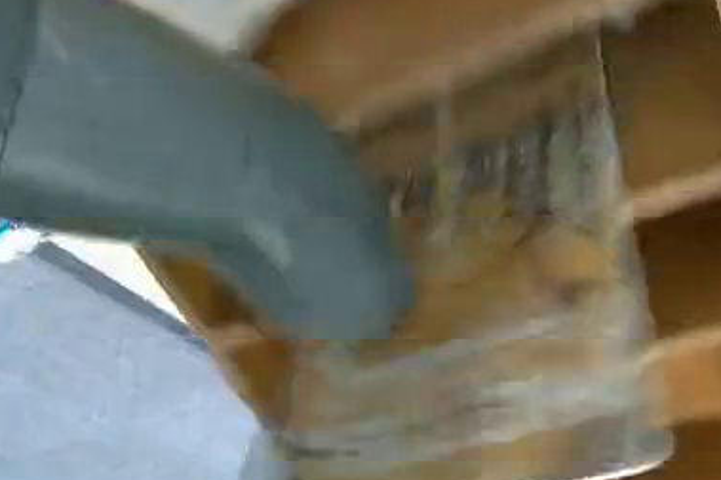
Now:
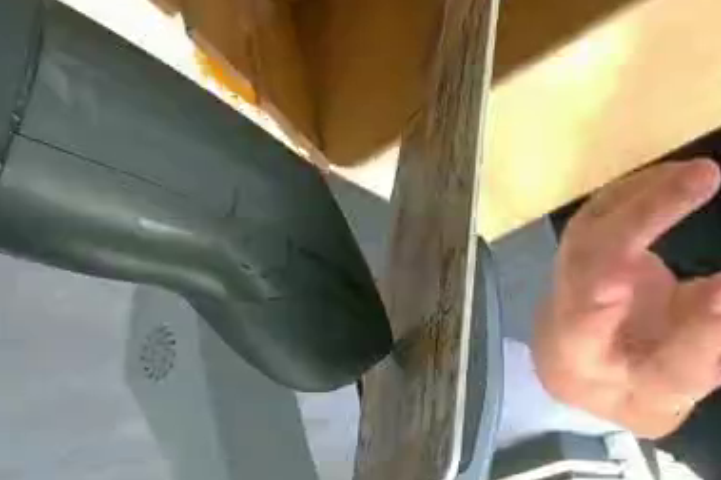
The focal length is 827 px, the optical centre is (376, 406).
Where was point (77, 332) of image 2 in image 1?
[181, 469]
